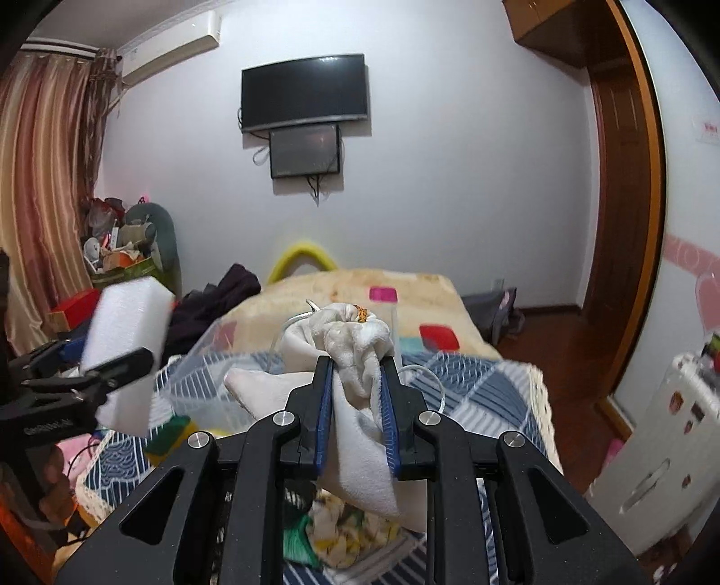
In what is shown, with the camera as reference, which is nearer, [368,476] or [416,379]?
[368,476]

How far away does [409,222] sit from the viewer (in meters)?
1.56

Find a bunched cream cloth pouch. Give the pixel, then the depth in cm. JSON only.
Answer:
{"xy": [351, 356], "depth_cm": 12.8}

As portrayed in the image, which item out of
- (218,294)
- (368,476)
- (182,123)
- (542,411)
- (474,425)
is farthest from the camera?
(182,123)

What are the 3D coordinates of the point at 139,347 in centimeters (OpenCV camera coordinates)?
(-13.5, 3.1, 13.8)

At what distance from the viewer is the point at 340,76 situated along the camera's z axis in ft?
3.84

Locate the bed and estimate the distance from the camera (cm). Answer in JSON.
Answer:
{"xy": [473, 374], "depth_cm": 30.9}

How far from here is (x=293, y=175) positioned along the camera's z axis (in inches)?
55.82

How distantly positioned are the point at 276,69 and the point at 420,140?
94.5 centimetres

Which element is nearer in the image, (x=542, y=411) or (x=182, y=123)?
(x=542, y=411)

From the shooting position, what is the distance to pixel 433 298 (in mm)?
830

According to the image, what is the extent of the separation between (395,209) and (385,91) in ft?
2.39

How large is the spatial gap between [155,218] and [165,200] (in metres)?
0.17

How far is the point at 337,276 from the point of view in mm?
950

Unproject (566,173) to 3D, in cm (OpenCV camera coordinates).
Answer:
(150.6, -88.0, 136.5)

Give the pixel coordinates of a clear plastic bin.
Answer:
[198, 383]

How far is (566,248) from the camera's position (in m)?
1.58

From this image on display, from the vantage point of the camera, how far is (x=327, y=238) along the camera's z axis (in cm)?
161.1

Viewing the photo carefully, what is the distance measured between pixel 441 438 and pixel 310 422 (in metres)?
0.04

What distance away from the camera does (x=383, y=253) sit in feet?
5.39
